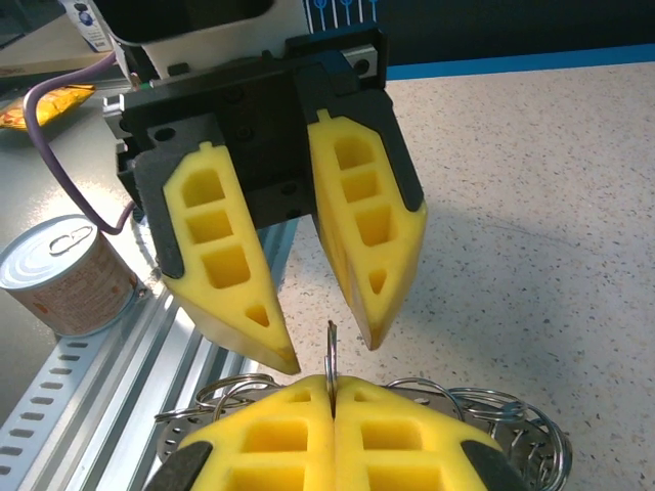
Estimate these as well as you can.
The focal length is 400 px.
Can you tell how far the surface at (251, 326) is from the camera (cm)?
9.7
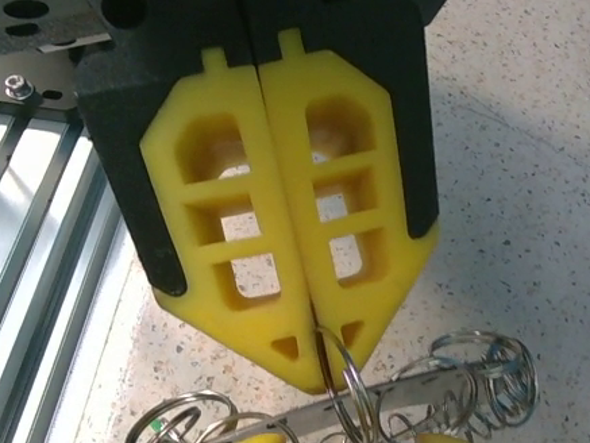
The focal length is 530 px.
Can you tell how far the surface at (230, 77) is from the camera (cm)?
8.4
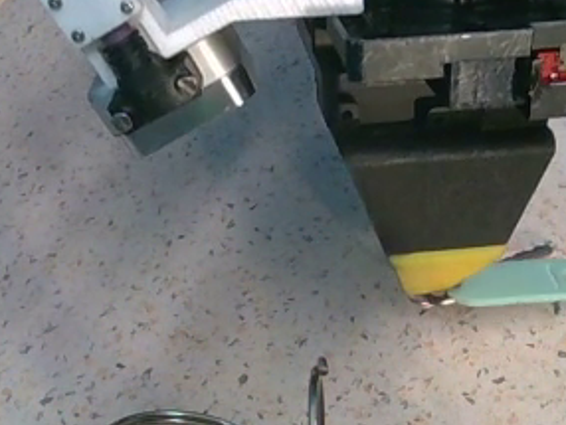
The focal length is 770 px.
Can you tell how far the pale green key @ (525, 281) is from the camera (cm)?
25.3
